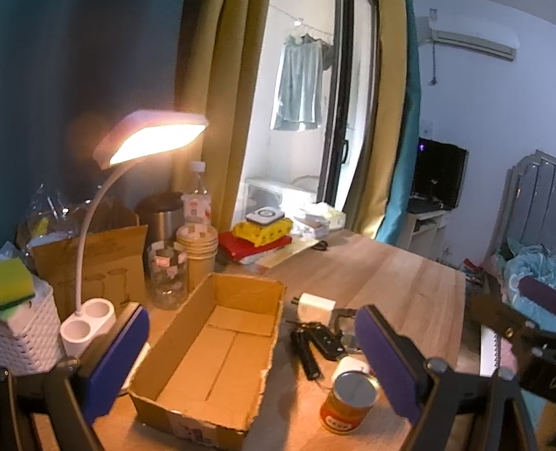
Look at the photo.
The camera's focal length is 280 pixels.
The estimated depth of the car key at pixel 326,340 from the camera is 38 cm.
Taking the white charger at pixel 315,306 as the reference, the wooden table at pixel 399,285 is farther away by 16 cm.
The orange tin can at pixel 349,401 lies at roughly 23 cm from the camera.
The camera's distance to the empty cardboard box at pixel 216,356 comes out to 34 cm.
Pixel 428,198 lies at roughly 171 cm from the camera.
